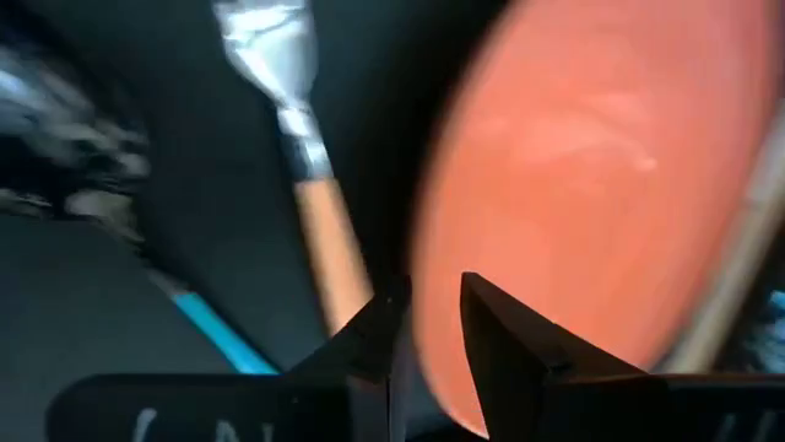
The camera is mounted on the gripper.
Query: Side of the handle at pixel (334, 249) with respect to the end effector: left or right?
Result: Left!
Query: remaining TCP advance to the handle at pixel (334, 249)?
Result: About 3.6 cm, forward only.
